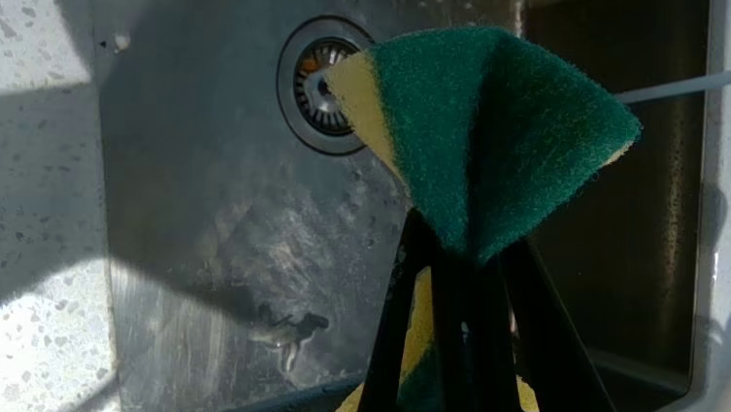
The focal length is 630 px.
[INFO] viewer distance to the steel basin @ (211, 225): 49.2cm
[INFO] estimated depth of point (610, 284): 60.4cm
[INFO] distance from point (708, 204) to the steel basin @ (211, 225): 41.6cm
